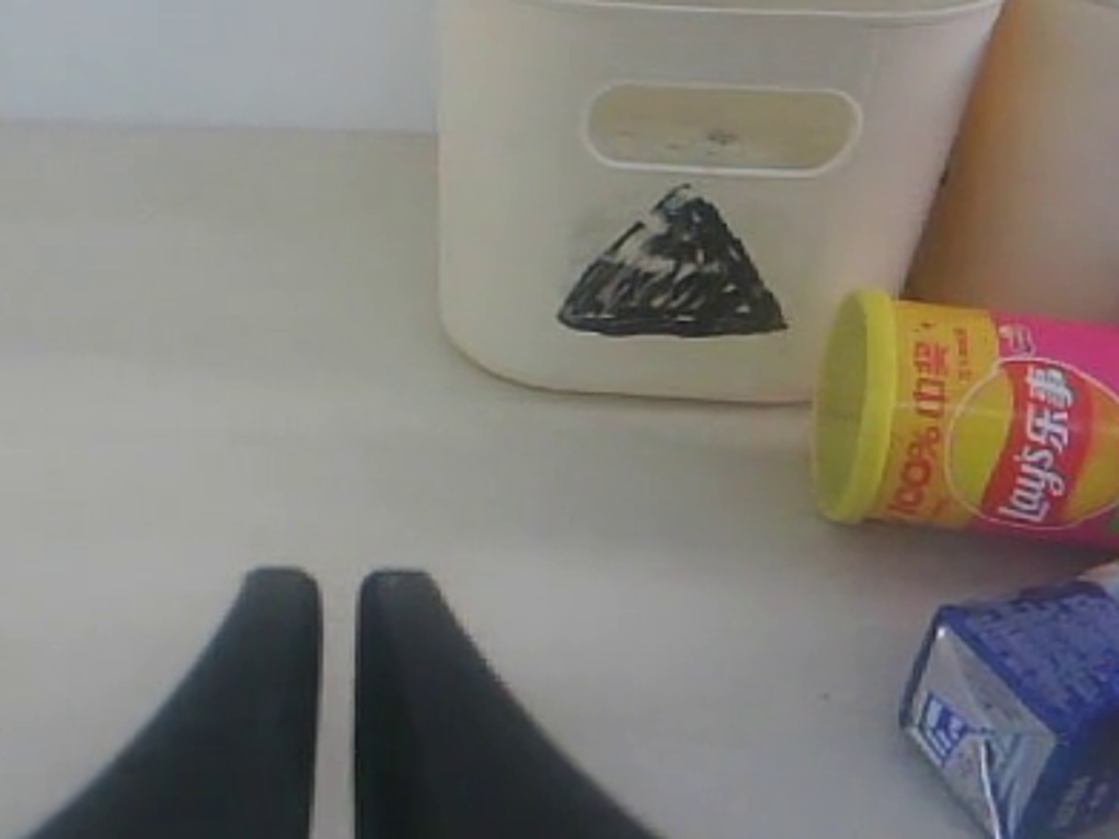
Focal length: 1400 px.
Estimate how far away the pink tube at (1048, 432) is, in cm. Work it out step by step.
Real size ≈ 6.1 cm
Edge pixels: (1038, 535), (1059, 322)
Size in pixels = √((1059 − 1038)² + (535 − 322)²) = 214 px
Distance = focal length × real size / size in pixels = 1400 × 6.1 / 214 = 39.9 cm
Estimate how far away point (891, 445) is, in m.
0.397
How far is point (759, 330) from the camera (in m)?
0.471
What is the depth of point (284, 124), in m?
0.691
